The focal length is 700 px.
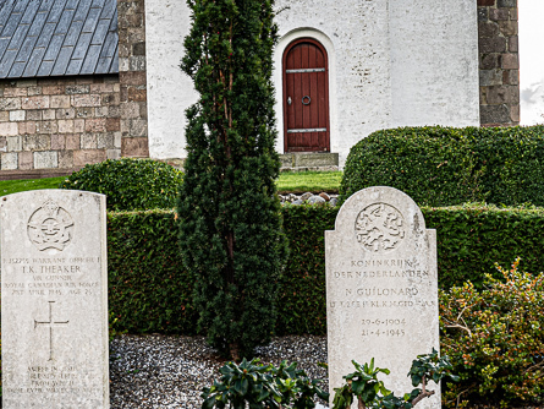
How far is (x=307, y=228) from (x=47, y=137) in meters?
10.2

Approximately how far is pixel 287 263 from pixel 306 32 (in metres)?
7.12

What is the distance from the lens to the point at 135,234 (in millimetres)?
7193

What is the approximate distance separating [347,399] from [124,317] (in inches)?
186

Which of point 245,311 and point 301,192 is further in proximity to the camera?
point 301,192

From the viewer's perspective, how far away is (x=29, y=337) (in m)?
4.96

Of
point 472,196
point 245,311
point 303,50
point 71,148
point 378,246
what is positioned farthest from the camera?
point 71,148

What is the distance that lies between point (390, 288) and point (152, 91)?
9459 mm

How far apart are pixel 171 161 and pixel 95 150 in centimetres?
332

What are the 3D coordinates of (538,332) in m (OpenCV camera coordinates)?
(1.96, 0.95, 5.37)

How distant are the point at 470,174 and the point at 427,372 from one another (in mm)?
6602

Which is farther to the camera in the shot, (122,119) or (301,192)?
(122,119)

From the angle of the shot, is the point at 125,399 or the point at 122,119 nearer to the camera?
the point at 125,399

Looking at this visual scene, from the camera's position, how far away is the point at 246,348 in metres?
6.27

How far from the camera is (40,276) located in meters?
4.93

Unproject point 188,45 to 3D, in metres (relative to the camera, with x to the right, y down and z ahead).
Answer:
(-0.76, -1.44, 6.34)

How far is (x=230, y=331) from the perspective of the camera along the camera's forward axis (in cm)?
622

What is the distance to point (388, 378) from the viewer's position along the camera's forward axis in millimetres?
4865

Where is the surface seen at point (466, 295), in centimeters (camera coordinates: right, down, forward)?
(157, 74, 587)

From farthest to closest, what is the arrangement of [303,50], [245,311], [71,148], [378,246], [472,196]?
1. [71,148]
2. [303,50]
3. [472,196]
4. [245,311]
5. [378,246]

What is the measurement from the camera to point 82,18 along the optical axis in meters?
17.2

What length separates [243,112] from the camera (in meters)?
6.26

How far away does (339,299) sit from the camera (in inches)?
189
